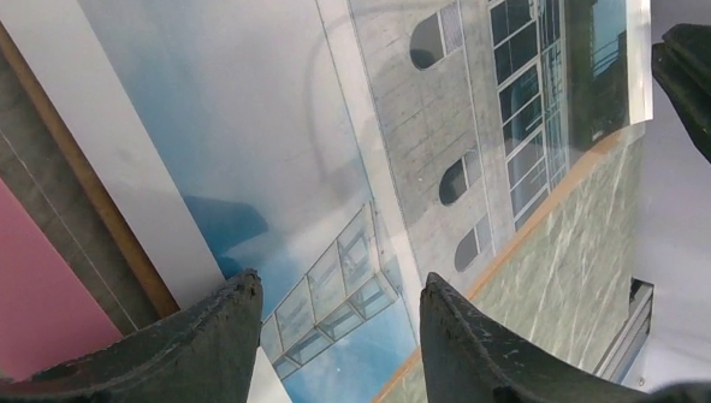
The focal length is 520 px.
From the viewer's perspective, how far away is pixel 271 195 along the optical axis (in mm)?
152

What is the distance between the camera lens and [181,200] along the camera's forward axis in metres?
0.135

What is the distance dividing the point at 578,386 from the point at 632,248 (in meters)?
0.450

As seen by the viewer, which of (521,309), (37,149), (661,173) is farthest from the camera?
(661,173)

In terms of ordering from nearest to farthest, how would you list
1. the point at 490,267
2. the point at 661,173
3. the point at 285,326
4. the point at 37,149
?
1. the point at 37,149
2. the point at 285,326
3. the point at 490,267
4. the point at 661,173

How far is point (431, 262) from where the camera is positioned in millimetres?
220

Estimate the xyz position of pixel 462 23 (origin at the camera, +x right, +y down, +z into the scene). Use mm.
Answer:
(40, -67, 197)

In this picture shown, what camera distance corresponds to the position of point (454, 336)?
0.095 metres

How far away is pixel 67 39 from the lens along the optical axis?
0.108 metres

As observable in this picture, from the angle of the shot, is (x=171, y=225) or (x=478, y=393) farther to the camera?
(x=171, y=225)

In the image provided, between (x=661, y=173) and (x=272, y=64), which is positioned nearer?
(x=272, y=64)

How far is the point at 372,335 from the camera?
0.203 metres

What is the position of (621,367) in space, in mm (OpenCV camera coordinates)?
(275, 171, 526)

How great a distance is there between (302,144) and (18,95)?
7.3 centimetres

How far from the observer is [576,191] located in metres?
0.330

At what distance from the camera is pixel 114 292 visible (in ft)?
0.421

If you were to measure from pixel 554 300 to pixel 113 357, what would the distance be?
0.321 meters

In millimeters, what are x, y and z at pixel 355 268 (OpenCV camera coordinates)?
(0, 24, 187)

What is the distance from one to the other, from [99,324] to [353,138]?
0.091 m

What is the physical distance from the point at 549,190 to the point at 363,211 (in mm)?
151

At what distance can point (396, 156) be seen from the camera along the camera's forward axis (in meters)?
0.188

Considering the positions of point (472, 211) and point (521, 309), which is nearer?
point (472, 211)

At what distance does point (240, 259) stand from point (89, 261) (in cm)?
4.1
